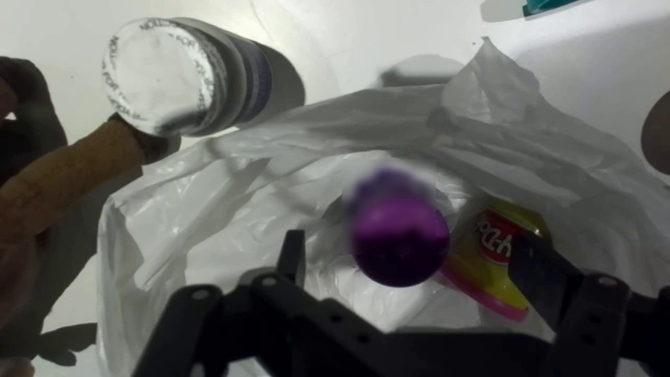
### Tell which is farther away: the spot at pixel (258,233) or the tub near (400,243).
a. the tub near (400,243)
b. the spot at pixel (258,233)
b.

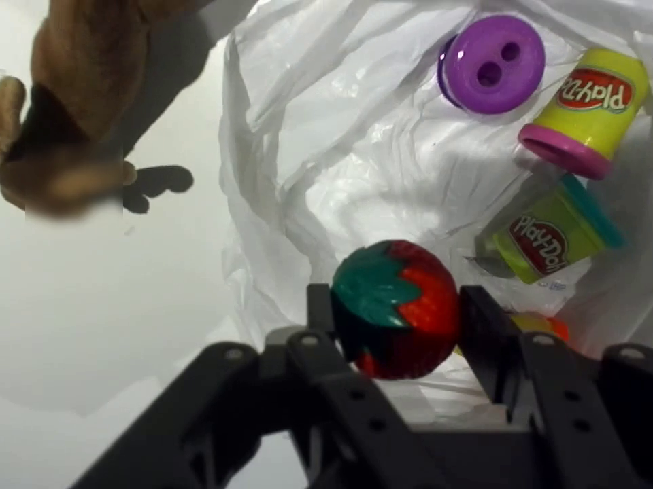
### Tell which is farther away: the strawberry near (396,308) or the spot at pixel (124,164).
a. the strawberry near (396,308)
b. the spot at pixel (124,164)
b.

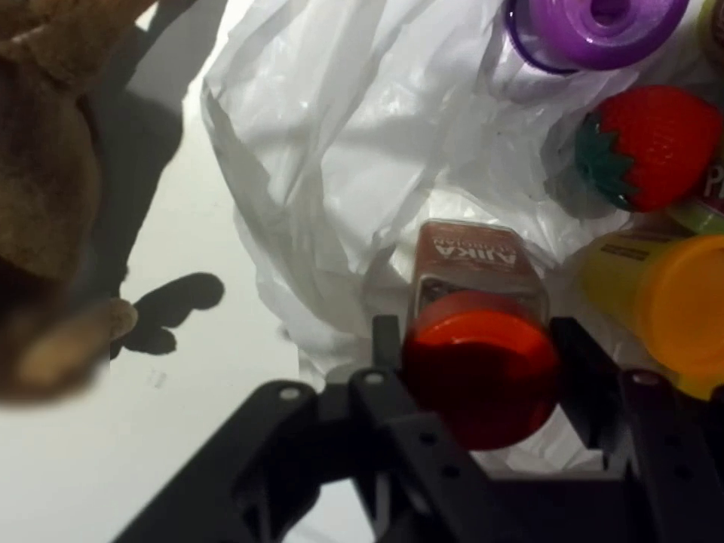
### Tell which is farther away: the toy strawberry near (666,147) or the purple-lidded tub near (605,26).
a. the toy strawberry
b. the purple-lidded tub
a.

